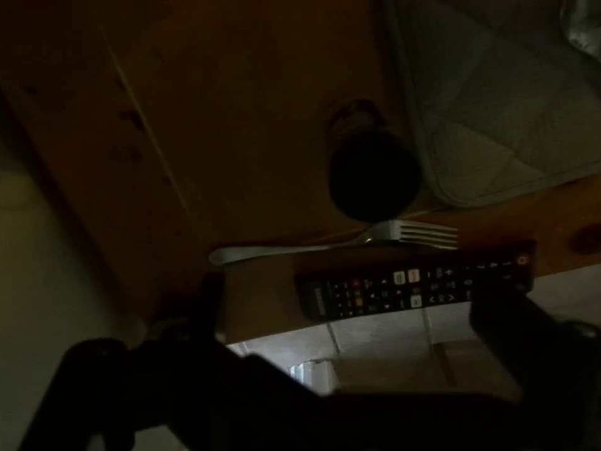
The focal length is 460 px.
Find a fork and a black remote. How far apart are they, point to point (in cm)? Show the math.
Fork: pixel (400, 230), depth: about 33.2 cm
Black remote: pixel (439, 279), depth: about 32.6 cm
Gap in the image plane: about 4.3 cm
Depth gap = 33.2 - 32.6 = 0.6 cm
Total distance = sqrt(gap in the image plane^2 + depth gap^2) = sqrt(4.3^2 + 0.6^2) = 4.3 cm
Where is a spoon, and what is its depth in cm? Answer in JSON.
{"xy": [595, 19], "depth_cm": 24.2}
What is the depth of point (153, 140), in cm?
31.4
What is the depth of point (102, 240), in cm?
35.9
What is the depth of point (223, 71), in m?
0.286
